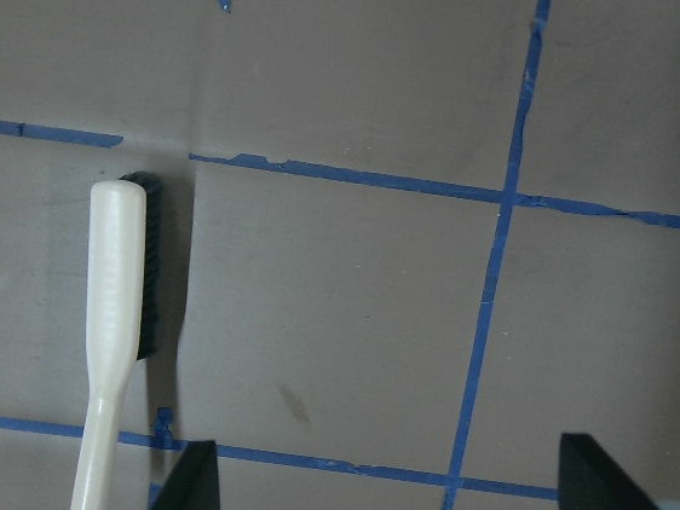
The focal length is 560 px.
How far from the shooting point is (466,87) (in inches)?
16.41

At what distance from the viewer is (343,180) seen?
429 mm

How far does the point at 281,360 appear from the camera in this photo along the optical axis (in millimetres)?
453

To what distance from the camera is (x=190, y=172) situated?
0.43 m

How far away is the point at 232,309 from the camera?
0.45 metres

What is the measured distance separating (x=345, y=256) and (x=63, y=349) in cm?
23.8

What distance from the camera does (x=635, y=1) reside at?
40.6cm

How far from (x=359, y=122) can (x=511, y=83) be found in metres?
0.12

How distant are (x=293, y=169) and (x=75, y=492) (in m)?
0.27

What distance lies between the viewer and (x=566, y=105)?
1.373 feet

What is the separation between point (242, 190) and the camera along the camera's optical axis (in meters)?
0.43

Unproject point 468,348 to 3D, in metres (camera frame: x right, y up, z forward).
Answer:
(0.103, -0.075, 0.451)

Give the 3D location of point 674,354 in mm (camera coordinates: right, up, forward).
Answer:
(269, -80, 451)

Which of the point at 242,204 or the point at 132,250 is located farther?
the point at 242,204

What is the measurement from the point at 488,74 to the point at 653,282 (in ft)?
0.69

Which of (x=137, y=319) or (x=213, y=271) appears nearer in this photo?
(x=137, y=319)

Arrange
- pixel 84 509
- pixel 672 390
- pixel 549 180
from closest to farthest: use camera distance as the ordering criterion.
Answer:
pixel 84 509, pixel 549 180, pixel 672 390

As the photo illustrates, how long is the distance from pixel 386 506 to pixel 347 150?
29.7cm

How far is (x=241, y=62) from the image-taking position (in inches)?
16.32

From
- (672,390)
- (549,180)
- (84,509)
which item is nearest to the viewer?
(84,509)

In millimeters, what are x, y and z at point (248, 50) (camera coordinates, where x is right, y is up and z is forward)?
(-67, 151, 413)

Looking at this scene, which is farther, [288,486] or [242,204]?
[288,486]

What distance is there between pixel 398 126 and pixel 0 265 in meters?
0.33
